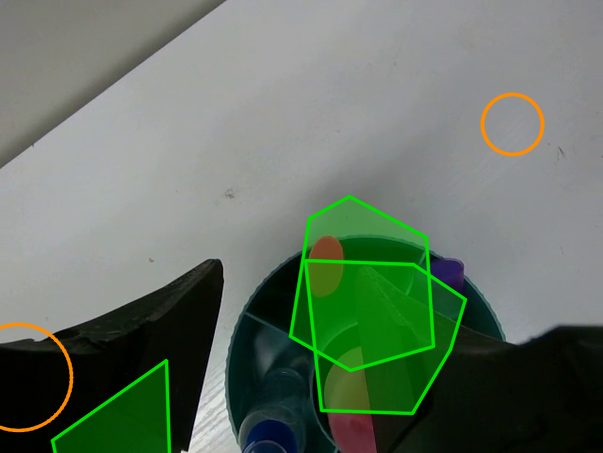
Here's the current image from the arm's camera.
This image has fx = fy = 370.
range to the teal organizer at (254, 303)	7.7 inches
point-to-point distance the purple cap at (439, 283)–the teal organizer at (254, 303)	3.8 inches
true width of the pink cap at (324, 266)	0.7 inches
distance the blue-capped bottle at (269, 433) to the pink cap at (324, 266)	2.9 inches
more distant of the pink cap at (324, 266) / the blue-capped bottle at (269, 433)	The pink cap
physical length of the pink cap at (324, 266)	1.1 inches
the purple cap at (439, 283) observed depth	7.4 inches
